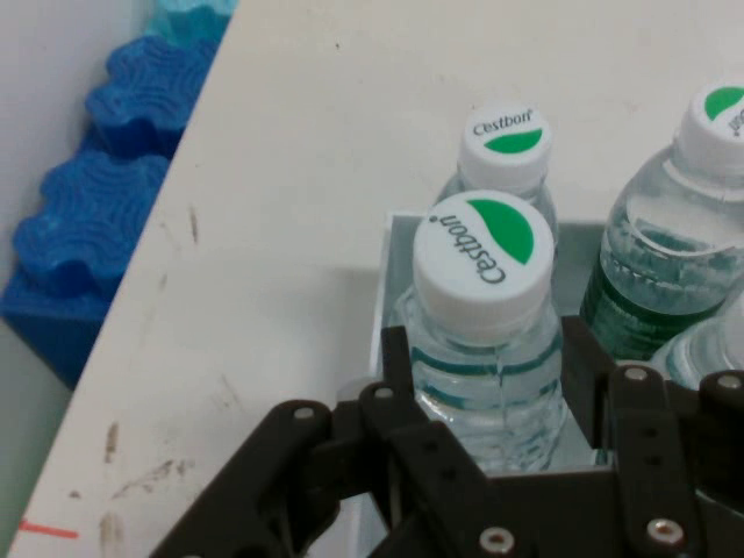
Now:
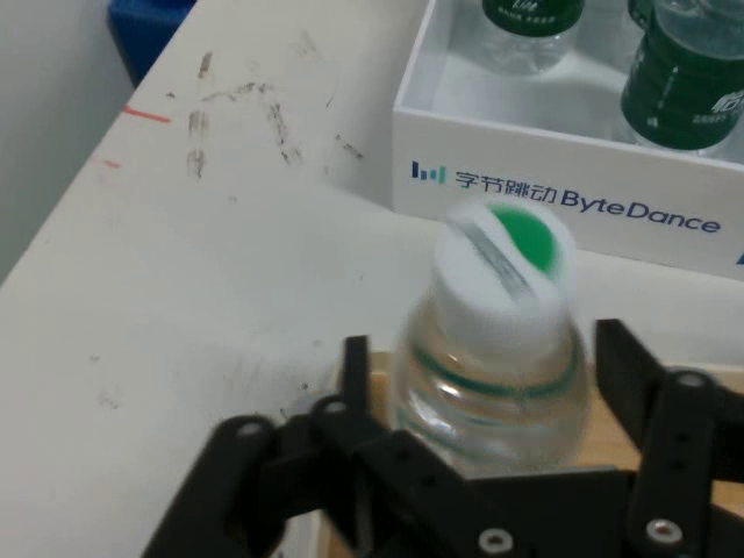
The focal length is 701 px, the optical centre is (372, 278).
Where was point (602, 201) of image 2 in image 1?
out of view
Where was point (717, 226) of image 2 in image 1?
out of view
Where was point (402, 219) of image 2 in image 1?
out of view
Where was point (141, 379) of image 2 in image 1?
out of view
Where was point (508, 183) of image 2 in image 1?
out of view
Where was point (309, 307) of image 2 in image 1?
out of view
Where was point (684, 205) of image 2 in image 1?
out of view
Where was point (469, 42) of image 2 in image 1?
hidden
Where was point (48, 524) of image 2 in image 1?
out of view
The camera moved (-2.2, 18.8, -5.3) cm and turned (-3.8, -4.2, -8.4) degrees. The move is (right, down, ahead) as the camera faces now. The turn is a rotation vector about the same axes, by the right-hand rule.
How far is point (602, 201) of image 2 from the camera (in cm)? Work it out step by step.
In image 1: out of view, so can't triangulate
Estimated depth ≈ 34.5 cm
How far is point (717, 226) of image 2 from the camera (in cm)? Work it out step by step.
In image 1: out of view, so can't triangulate
Estimated depth ≈ 33.7 cm
